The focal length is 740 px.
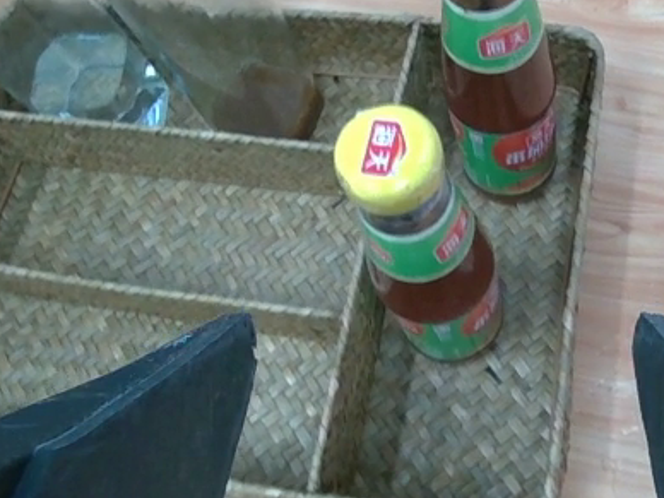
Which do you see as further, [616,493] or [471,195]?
[471,195]

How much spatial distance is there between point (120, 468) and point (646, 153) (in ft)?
1.207

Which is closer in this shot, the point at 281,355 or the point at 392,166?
the point at 392,166

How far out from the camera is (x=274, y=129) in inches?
16.59

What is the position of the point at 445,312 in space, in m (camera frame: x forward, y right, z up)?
(0.298, 0.047, -0.026)

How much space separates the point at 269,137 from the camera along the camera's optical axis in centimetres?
42.6

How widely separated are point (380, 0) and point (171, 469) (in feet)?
1.371

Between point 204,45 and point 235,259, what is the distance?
13.2cm

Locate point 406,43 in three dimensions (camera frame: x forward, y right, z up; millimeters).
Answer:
(422, 44, 119)

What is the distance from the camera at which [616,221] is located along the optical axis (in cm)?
38.6

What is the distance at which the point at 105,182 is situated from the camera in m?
0.482

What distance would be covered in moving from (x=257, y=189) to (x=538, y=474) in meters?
0.229

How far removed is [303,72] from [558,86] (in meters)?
0.149

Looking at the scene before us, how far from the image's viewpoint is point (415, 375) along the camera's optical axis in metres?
0.386

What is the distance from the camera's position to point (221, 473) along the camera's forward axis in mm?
137

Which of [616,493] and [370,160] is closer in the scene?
[370,160]

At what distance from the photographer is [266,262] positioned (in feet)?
1.421

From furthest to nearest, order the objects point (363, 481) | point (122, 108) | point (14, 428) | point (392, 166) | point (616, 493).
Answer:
point (122, 108) → point (363, 481) → point (616, 493) → point (392, 166) → point (14, 428)

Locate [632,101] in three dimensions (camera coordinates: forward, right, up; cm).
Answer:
(40.9, 17.7, 8.7)

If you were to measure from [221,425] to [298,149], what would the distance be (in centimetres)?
26.2

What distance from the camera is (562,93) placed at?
0.418 metres

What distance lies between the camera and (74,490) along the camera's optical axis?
91 mm

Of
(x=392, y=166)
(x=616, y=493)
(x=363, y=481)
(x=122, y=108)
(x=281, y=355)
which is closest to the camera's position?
(x=392, y=166)
